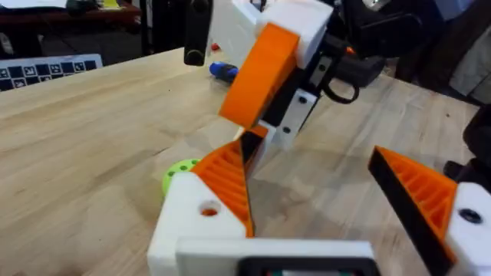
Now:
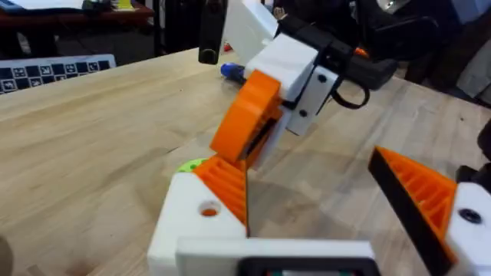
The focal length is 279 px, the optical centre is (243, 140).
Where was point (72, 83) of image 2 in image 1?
[57, 83]
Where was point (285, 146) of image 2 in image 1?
[276, 145]
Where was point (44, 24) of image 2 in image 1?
[26, 23]
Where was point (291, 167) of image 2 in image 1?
[283, 165]
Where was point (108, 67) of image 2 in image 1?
[95, 67]
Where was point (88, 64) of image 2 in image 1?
[74, 64]
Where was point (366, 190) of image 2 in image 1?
[356, 187]
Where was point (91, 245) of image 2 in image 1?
[80, 250]
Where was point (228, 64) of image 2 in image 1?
[217, 63]
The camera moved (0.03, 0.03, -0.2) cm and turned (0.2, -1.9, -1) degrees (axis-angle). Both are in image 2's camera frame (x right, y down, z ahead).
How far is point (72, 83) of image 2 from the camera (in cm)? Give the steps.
In image 1: (57, 83)
Lens distortion: small
Without the rotation = (57, 83) rotated by (-0.2, 1.9, 1) degrees = (71, 82)
Shift in x = 71 - 72 = -1 px, too small to triangulate
Estimated depth ~ 56.3 cm
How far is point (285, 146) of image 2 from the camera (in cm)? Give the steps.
In image 1: (276, 145)
Lens distortion: small
Without the rotation = (276, 145) rotated by (-0.2, 1.9, 1) degrees = (285, 147)
Shift in y = 147 - 146 = 1 px, too small to triangulate
Estimated depth ~ 49.2 cm
